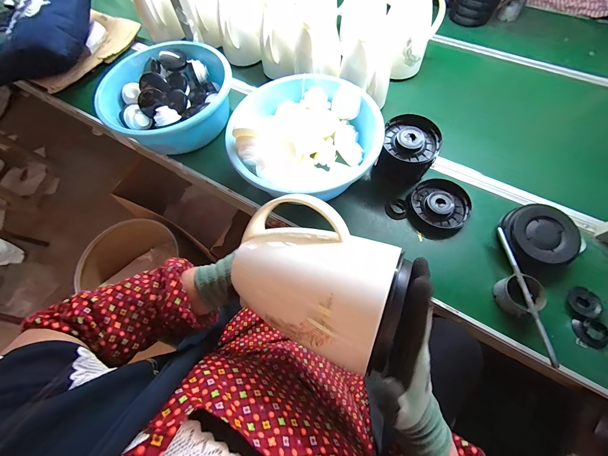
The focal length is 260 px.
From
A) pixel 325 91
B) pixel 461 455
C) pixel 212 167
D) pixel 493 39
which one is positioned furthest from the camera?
pixel 493 39

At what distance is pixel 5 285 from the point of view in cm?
128.0

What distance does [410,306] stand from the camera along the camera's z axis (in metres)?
0.249

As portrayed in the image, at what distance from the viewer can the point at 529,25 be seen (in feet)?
3.253

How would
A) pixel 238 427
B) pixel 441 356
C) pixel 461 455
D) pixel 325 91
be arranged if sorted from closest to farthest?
1. pixel 238 427
2. pixel 461 455
3. pixel 441 356
4. pixel 325 91

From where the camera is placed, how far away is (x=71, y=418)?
0.201 metres

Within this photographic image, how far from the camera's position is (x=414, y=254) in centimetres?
63.9

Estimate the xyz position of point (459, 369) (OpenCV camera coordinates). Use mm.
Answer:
(327, 297, 548)

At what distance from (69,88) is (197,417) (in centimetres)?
106.9

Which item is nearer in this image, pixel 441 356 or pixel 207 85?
pixel 441 356

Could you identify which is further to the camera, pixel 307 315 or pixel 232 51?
pixel 232 51

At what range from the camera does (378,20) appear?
2.690 ft

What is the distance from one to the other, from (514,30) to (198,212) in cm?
166.6

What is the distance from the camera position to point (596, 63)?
94.0cm

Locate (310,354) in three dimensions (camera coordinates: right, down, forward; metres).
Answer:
(0.012, 0.216, 0.448)

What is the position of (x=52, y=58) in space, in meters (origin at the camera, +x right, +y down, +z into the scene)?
(-0.731, -0.493, 0.761)

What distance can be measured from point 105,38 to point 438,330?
134.4 centimetres

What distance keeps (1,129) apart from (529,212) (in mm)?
2312

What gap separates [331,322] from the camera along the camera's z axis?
0.258m

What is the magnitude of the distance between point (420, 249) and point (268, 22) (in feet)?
2.364

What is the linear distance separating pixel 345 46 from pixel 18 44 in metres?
0.939

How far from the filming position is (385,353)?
0.811 ft
